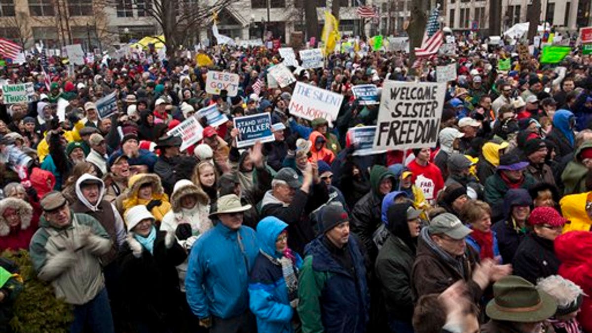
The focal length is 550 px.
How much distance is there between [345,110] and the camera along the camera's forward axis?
11.4m

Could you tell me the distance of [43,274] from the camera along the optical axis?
4340 mm

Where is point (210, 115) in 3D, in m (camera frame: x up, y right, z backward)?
(0.87, -1.46, -9.44)

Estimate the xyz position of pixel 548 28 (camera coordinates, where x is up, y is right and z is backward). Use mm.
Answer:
(12319, 22548, -49062)

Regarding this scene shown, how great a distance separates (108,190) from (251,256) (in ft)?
8.83

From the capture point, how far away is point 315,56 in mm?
17203

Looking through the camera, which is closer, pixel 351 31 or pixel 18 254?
pixel 18 254

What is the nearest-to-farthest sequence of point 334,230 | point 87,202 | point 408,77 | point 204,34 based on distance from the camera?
point 334,230, point 87,202, point 408,77, point 204,34

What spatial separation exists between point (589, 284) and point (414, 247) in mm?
1259

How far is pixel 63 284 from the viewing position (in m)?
4.47

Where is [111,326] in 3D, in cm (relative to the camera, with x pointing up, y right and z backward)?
(-141, -162, -484)

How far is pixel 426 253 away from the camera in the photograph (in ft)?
13.0

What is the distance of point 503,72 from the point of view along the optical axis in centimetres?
1778

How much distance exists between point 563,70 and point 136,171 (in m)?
12.0

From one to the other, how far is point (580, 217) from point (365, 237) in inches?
75.8

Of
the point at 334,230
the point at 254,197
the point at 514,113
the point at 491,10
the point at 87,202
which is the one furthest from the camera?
the point at 491,10

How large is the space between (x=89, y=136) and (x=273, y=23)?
2714 inches

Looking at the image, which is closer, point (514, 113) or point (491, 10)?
point (514, 113)

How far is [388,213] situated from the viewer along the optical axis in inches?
177

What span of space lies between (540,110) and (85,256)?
8.36 meters

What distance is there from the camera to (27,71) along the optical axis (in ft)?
91.4

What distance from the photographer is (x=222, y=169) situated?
283 inches

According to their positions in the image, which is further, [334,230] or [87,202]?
[87,202]
